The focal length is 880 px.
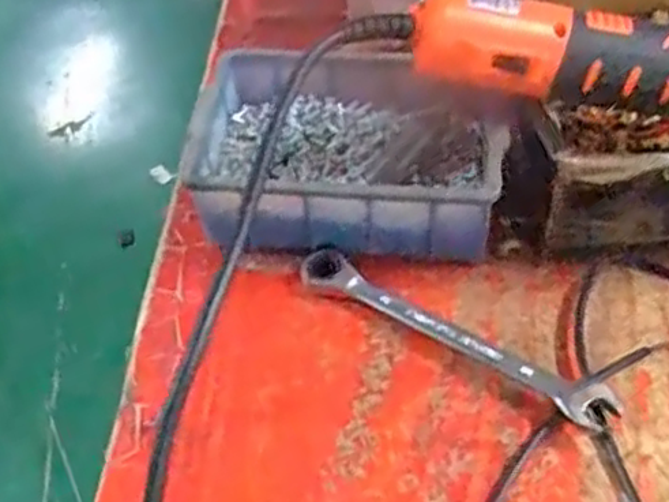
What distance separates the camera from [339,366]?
0.392m

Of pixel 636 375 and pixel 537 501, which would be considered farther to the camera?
pixel 636 375

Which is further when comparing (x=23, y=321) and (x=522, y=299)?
(x=23, y=321)

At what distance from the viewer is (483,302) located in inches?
16.18

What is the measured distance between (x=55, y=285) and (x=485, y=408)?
115.0 centimetres

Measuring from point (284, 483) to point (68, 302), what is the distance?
1.112m

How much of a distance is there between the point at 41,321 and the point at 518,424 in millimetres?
1142

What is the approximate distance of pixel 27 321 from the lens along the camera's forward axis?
1376mm

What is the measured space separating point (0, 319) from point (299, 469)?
3.809 ft

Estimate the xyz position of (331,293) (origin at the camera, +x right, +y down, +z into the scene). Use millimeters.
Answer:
(-1, 20, 411)

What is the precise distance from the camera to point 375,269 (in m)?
0.425

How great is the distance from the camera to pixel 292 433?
37.2 cm

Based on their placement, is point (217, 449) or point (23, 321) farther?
point (23, 321)

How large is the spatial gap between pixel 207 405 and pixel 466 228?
140mm

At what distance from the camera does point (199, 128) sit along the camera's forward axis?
409 millimetres

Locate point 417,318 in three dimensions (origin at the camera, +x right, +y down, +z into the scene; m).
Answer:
(0.037, 0.030, 0.393)

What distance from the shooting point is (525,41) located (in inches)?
14.79

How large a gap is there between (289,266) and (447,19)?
0.136m

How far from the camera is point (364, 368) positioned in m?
0.388

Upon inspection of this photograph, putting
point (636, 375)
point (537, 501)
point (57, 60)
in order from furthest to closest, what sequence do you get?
1. point (57, 60)
2. point (636, 375)
3. point (537, 501)

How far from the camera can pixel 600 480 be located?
34.8 centimetres

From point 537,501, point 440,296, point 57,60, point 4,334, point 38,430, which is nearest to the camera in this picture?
point 537,501

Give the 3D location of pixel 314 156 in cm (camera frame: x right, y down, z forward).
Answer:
(-1.0, -4.8, 44.1)
